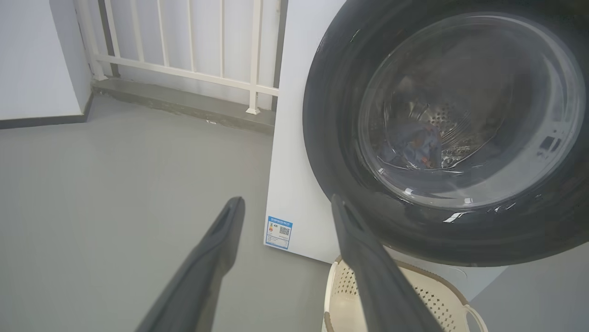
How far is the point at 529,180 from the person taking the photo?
0.382m

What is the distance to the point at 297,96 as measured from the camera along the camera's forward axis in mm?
400

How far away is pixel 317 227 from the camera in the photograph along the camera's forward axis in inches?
21.44

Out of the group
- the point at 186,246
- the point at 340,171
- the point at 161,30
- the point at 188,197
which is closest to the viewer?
the point at 340,171

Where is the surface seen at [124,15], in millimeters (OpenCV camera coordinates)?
(-887, -761, 1118)

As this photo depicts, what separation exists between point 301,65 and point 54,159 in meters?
1.080

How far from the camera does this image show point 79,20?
112.1 cm

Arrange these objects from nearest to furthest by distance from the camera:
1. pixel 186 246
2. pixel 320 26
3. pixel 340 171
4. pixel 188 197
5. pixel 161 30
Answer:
pixel 320 26, pixel 340 171, pixel 186 246, pixel 188 197, pixel 161 30

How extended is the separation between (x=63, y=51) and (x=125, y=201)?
86.7cm

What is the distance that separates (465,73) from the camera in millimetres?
358

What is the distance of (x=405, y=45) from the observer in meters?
0.343

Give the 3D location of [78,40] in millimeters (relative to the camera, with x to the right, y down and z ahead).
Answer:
(-1132, -632, 1108)

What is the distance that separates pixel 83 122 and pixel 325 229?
1.334 meters

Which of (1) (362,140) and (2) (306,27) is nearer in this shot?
(2) (306,27)

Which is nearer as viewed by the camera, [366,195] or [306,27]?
[306,27]

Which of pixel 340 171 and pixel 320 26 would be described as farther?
pixel 340 171

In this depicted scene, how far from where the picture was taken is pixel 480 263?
38.1 centimetres

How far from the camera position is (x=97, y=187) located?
74.6 cm

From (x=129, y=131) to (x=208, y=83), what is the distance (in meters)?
0.476

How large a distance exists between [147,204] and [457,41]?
0.875 metres

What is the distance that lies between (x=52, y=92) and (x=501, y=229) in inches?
67.59

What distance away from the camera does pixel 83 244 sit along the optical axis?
566 mm

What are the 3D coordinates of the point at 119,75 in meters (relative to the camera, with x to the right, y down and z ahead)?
(-1.106, -0.543, 1.375)
